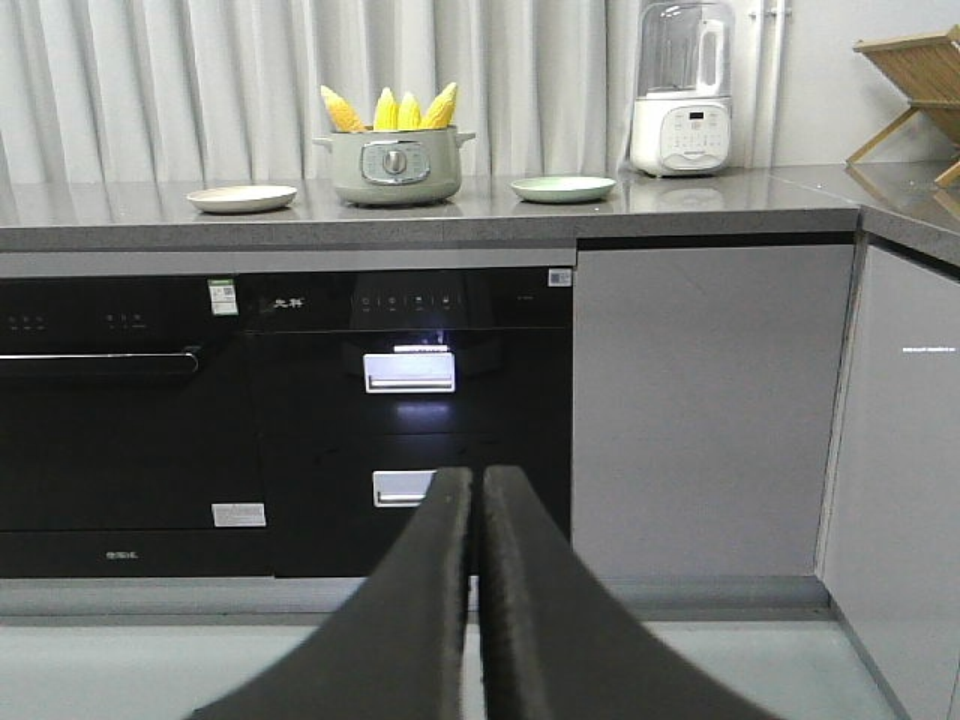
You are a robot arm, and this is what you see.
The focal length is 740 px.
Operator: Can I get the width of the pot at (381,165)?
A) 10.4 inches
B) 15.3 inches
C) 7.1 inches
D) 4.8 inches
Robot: D
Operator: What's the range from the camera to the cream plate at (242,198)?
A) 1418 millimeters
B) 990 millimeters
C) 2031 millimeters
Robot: A
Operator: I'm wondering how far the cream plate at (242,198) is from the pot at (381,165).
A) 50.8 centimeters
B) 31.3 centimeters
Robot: B
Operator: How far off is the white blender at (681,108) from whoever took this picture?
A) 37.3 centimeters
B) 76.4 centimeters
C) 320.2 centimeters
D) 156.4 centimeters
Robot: D
